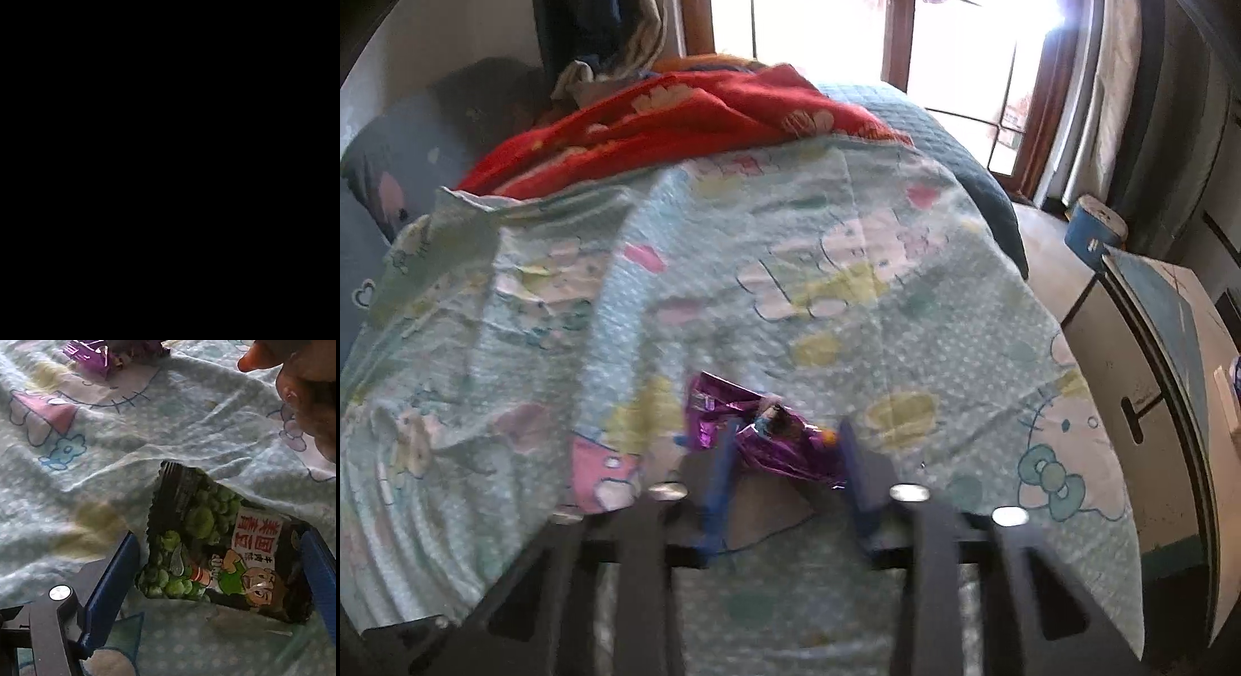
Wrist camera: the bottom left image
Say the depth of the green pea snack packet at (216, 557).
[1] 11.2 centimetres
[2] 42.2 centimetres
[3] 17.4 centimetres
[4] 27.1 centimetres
[1] 11.2 centimetres
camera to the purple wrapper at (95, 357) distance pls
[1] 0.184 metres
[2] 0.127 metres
[1] 0.184 metres
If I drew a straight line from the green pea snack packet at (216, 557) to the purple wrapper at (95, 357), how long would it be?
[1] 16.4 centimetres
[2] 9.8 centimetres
[1] 16.4 centimetres
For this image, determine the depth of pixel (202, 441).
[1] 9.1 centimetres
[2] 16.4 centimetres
[2] 16.4 centimetres
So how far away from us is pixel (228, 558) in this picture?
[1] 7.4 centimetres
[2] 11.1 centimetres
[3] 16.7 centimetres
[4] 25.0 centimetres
[2] 11.1 centimetres
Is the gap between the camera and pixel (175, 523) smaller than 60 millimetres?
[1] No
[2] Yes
[1] No
